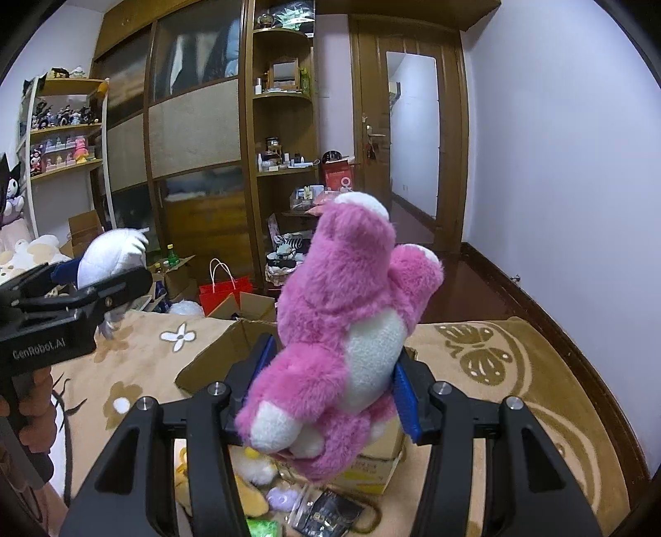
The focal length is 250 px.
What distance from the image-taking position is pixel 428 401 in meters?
0.071

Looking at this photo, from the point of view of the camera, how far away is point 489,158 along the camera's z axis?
1456 millimetres

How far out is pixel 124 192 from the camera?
131.7cm

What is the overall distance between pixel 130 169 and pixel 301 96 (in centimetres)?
120.9

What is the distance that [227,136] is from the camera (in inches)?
45.16

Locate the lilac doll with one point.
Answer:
(282,499)

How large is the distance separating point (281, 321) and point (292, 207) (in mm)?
1330

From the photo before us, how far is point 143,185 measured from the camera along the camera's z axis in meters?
1.288

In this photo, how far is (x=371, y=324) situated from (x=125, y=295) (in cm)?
13.2

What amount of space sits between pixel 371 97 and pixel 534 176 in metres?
1.253

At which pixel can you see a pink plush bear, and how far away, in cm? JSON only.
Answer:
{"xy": [351, 331], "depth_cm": 8.3}

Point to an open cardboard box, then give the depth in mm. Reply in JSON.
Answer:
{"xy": [215, 359], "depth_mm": 299}

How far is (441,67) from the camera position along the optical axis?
1360mm

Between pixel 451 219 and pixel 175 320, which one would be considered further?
pixel 451 219

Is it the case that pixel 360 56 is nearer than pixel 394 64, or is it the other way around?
pixel 360 56

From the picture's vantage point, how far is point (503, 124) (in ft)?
3.839

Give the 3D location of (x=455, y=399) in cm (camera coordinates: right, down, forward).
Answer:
(4.0, 4.0, 6.8)

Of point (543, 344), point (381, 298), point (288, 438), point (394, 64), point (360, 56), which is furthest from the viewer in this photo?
point (394, 64)

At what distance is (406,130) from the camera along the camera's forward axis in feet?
5.828

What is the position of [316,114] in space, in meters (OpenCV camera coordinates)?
(-0.082, -0.968, 1.331)
